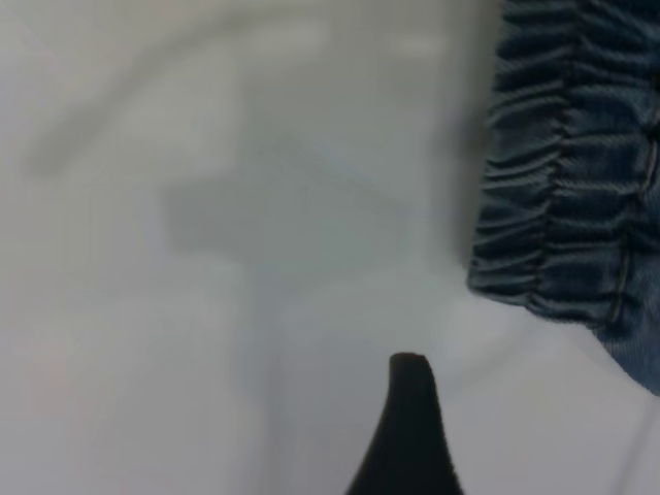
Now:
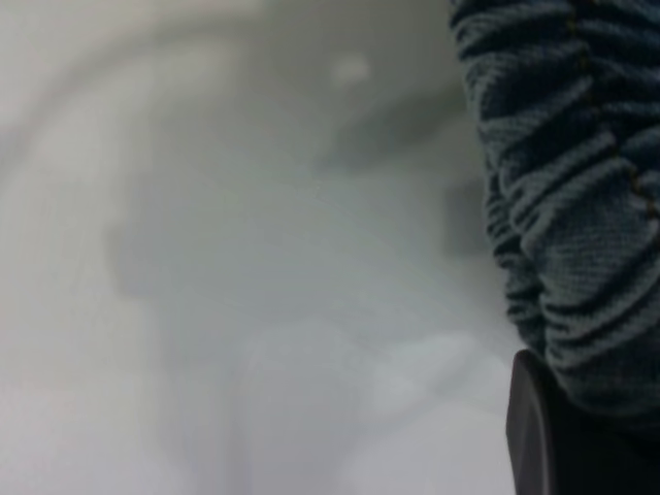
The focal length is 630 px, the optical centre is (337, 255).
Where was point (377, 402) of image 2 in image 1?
[437, 333]
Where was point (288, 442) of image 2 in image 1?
[348, 365]
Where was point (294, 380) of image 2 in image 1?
[359, 304]
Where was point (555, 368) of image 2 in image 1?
on the gripper
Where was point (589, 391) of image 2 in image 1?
on the gripper
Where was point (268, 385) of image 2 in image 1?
[334, 307]
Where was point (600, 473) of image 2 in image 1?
on the gripper
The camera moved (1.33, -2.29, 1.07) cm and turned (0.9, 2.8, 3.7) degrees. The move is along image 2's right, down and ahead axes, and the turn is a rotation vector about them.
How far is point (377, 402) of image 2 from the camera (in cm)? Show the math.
Match in image 1: (437, 333)
Lens distortion: small
Without the rotation = (437, 333) rotated by (-0.9, -2.8, -3.7) degrees = (411, 337)
Shift in y = 337 − 402 = -65 px
Pixels from centre = 337 − 255 = 82 px
Depth = (focal length × move down − pixels from centre × move ahead) ÷ shift = (630 × (-2.29) − 82 × 1.07) ÷ (-65) = (-1442.7 − 87.74) ÷ (-65) = -1530.44 ÷ (-65) = 23.5 cm
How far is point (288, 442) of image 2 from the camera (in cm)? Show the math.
Match in image 1: (348, 365)
Lens distortion: small
Without the rotation = (348, 365) rotated by (-0.9, -2.8, -3.7) degrees = (325, 375)
Shift in y = 375 − 442 = -67 px
Pixels from centre = 375 − 255 = 120 px
Depth = (focal length × move down − pixels from centre × move ahead) ÷ shift = (630 × (-2.29) − 120 × 1.07) ÷ (-67) = (-1442.7 − 128.4) ÷ (-67) = -1571.1 ÷ (-67) = 23.4 cm
